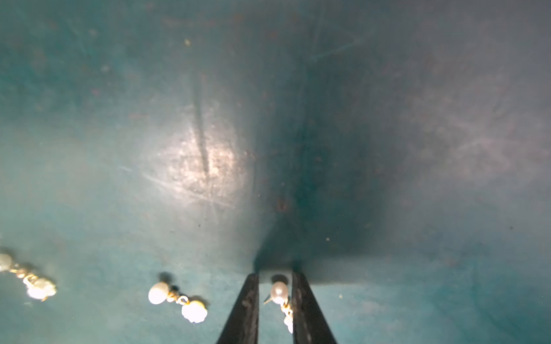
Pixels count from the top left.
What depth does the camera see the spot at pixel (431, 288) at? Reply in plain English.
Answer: The camera is separated from the spot at pixel (431, 288) by 10.0 centimetres.
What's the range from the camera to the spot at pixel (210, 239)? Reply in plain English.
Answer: Looking through the camera, the spot at pixel (210, 239) is about 9.4 centimetres away.
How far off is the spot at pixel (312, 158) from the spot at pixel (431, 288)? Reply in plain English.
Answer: The Euclidean distance from the spot at pixel (431, 288) to the spot at pixel (312, 158) measures 7.9 centimetres.
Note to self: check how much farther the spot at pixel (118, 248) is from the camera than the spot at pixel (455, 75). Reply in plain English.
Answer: Relative to the spot at pixel (455, 75), the spot at pixel (118, 248) is further back by 3.8 centimetres.
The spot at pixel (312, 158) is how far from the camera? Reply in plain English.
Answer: From the lens, the spot at pixel (312, 158) is about 7.5 centimetres away.
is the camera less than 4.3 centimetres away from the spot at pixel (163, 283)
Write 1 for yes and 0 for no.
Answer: 0
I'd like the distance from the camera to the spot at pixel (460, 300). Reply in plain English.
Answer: Looking through the camera, the spot at pixel (460, 300) is about 10.2 centimetres away.
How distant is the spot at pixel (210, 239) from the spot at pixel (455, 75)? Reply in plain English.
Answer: From the spot at pixel (455, 75) to the spot at pixel (210, 239) it is 9.9 centimetres.
